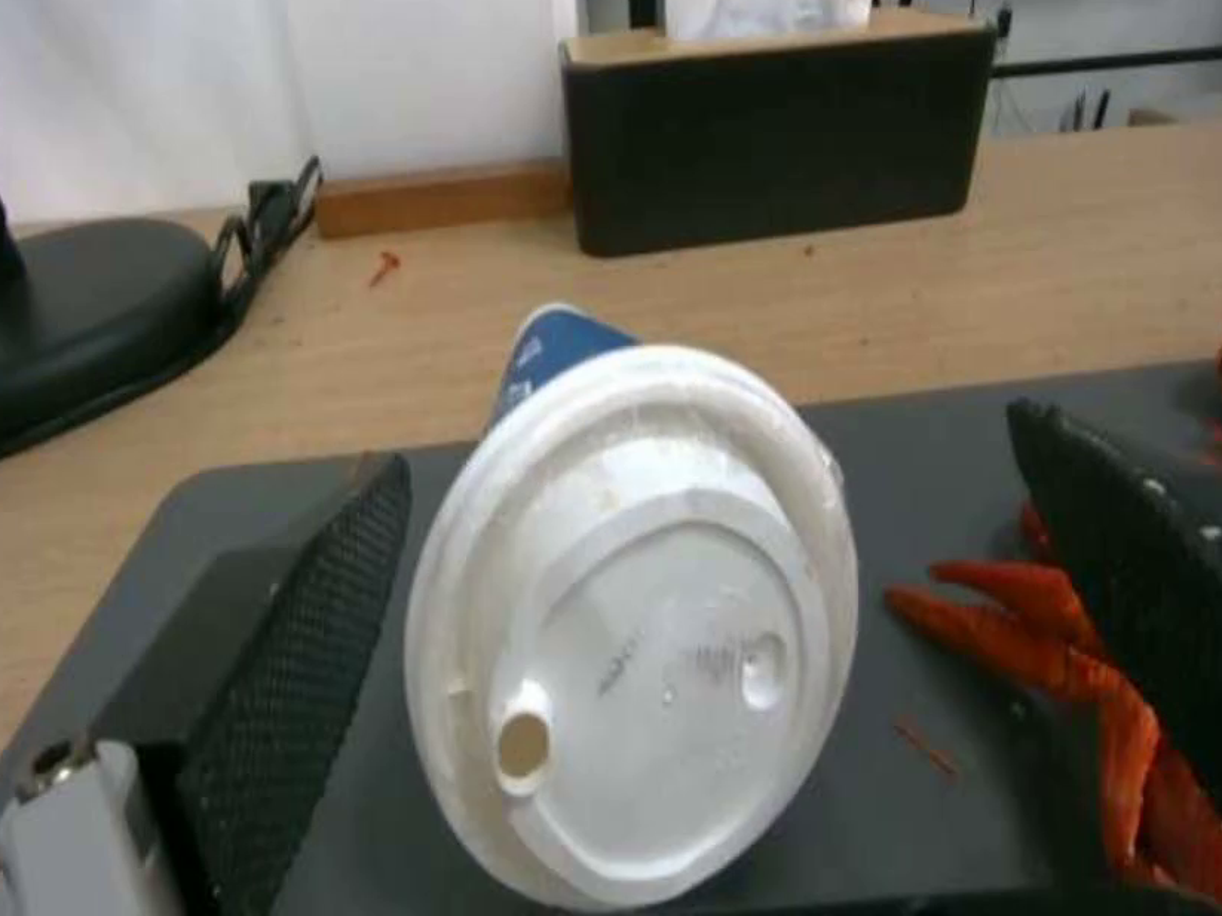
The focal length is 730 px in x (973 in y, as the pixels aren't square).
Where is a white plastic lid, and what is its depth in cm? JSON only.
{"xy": [634, 618], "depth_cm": 12.4}
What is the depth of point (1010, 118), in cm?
258.1
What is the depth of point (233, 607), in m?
0.08
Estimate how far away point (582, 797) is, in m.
0.13
